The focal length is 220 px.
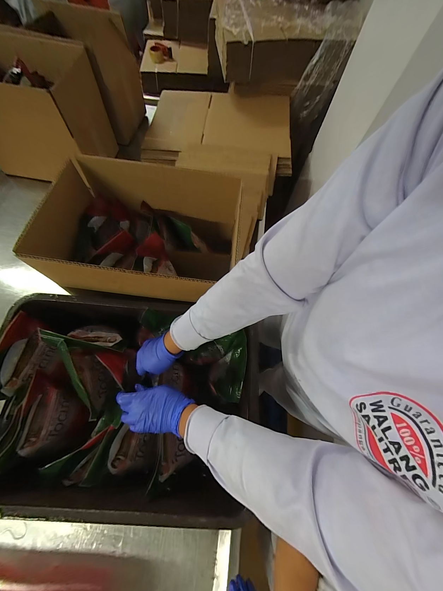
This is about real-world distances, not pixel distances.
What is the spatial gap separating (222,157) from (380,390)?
1.03m

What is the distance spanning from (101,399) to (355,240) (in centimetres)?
53.1

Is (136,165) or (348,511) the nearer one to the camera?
(348,511)

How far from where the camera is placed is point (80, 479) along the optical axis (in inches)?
15.65

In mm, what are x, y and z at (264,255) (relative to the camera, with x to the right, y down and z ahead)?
(52, -48, 263)

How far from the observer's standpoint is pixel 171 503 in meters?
0.36

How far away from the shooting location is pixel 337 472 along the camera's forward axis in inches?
8.65

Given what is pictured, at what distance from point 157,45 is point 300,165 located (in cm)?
137.4

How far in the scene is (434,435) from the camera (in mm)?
145

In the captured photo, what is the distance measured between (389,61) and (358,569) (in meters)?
1.42

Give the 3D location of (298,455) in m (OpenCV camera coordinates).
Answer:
(0.091, 0.188, 0.256)

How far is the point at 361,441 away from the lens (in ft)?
0.65

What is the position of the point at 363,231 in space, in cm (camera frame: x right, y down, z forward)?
(12.1, -5.5, 18.6)

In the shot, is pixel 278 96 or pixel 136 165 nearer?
pixel 136 165

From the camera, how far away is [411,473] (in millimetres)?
152

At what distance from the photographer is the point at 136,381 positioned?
446 mm

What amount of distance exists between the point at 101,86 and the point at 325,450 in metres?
1.17

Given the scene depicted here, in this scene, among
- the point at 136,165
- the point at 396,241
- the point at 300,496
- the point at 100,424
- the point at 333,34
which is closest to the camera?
the point at 396,241

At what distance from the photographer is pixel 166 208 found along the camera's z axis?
0.60m

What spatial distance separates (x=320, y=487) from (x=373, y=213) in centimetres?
26.0

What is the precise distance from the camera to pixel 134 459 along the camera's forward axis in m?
0.42

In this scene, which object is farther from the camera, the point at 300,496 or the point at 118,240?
the point at 118,240

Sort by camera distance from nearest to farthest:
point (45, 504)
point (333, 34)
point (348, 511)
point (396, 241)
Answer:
point (396, 241) → point (348, 511) → point (45, 504) → point (333, 34)
